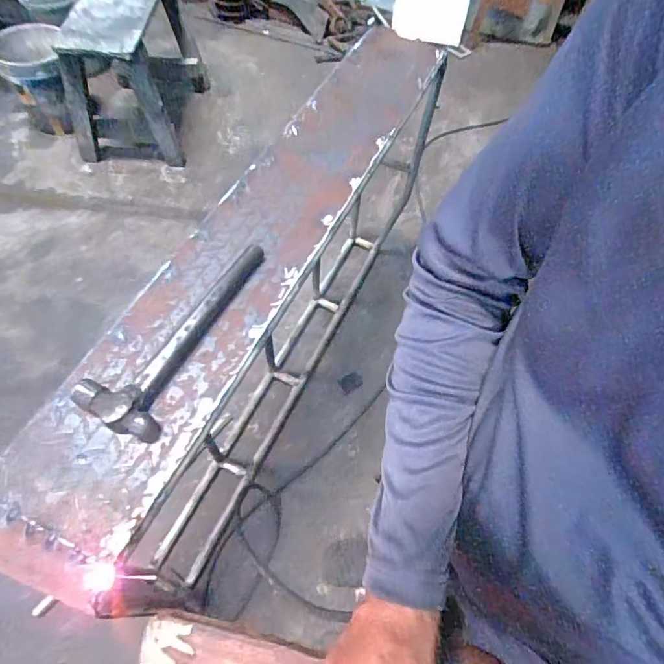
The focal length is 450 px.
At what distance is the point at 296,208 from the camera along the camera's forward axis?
0.786 m

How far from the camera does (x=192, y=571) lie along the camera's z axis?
1.156 metres

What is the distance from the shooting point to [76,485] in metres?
0.527

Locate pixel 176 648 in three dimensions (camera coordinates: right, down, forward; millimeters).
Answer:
(-126, 256, 367)

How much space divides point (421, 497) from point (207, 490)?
111.7cm

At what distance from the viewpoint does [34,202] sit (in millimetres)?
1820

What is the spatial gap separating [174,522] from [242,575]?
8.99 inches

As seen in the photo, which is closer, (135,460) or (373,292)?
(135,460)

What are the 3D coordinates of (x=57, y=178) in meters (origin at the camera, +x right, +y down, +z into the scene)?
(-1.090, -0.609, 1.797)

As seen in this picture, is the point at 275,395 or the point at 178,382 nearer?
the point at 178,382

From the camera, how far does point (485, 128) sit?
89.08 inches

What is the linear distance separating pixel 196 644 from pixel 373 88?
0.990 m

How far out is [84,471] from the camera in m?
0.535

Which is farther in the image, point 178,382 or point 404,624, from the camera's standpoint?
point 178,382

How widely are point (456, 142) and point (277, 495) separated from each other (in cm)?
182.2

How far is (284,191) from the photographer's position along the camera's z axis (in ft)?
2.633

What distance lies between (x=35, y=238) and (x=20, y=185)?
12.19 inches

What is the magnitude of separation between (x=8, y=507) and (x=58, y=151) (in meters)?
1.873

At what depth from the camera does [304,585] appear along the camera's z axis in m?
1.177

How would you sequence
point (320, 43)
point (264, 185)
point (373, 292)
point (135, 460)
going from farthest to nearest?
1. point (320, 43)
2. point (373, 292)
3. point (264, 185)
4. point (135, 460)

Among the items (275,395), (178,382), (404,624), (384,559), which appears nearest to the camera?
(404,624)

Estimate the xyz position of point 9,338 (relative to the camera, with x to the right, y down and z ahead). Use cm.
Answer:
(-103.9, 2.0, 145.8)

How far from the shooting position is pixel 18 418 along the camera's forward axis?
4.567 ft
